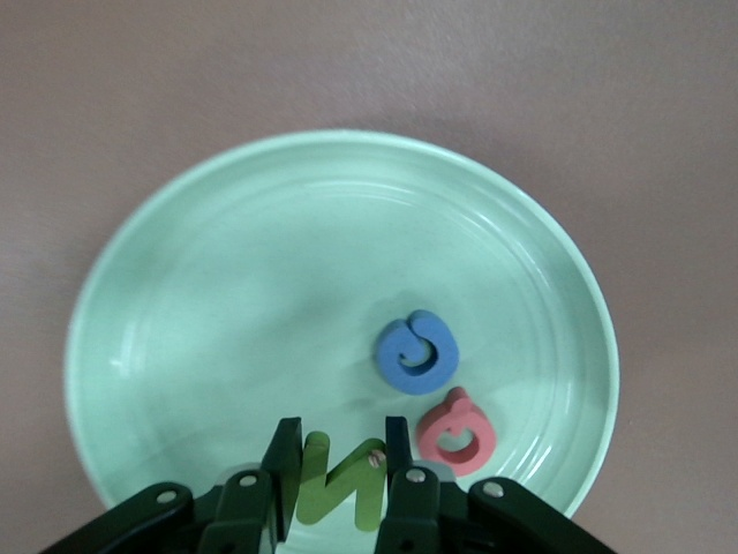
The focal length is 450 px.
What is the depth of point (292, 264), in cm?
16.8
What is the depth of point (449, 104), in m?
0.155
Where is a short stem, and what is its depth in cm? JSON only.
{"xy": [458, 431], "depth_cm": 18.0}
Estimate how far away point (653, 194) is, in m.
0.164
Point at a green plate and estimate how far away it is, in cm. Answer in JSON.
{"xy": [232, 300], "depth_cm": 17.1}
